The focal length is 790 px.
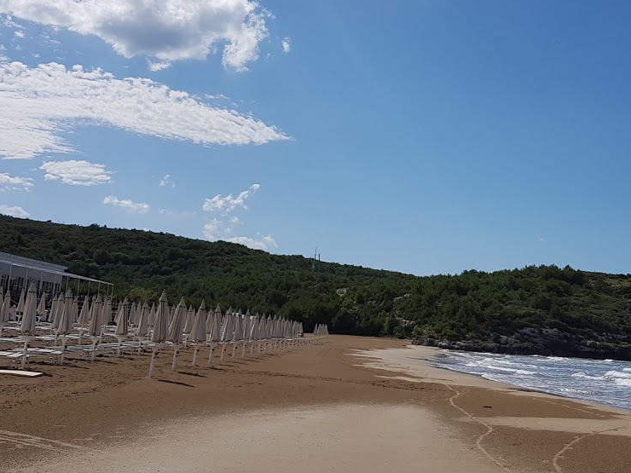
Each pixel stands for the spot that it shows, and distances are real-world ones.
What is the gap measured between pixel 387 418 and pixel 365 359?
2345 centimetres

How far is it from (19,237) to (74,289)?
3439 centimetres

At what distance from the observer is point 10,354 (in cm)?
2007

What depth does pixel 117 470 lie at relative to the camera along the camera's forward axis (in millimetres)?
9255

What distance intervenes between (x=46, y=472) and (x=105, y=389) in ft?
26.6

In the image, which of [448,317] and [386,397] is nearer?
[386,397]

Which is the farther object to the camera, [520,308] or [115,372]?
[520,308]

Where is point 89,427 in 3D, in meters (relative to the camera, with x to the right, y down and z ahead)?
(-3.19, 2.73, 12.09)

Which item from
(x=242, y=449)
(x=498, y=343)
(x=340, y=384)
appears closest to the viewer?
(x=242, y=449)

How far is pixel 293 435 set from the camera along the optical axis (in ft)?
41.7

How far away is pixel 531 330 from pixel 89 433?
2601 inches

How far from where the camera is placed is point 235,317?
1339 inches

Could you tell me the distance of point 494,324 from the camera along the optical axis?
72.9m

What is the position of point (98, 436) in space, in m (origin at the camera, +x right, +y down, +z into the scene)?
(-2.88, 2.70, 11.40)

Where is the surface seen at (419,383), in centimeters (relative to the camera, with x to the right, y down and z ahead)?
(353, 485, 2625)

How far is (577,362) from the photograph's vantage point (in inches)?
2379

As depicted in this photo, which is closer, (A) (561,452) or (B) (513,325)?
(A) (561,452)

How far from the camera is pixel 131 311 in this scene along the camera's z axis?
123 feet

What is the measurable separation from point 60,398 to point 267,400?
4726 millimetres

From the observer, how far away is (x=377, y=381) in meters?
26.0

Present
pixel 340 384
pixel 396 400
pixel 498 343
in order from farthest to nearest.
pixel 498 343 → pixel 340 384 → pixel 396 400

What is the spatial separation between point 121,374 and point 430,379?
12.1 m

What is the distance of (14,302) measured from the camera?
4520cm
